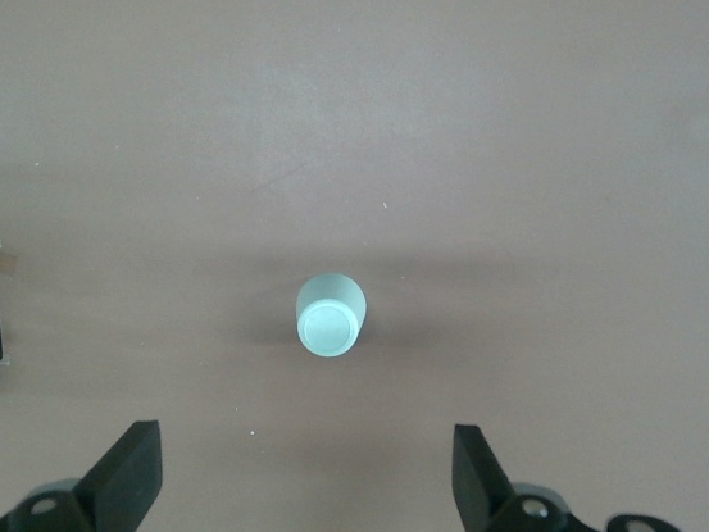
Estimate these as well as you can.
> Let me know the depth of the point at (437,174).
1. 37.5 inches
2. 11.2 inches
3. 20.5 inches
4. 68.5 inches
3
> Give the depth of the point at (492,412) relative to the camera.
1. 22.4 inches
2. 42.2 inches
1
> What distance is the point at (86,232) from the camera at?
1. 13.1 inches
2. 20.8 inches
2
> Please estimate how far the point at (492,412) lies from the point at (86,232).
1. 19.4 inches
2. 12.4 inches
1
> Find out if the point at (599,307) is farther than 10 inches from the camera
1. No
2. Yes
2
